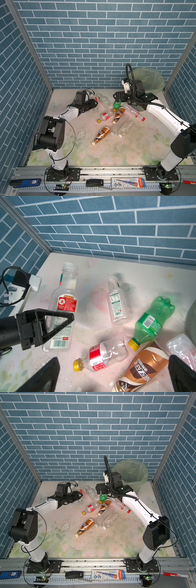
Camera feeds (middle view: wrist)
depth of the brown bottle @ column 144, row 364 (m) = 0.24
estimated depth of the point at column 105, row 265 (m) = 0.50
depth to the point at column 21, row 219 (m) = 0.60
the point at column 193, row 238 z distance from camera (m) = 0.30
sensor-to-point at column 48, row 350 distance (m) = 0.26
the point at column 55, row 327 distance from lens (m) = 0.26
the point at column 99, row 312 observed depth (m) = 0.41
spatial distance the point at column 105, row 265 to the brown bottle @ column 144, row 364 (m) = 0.39
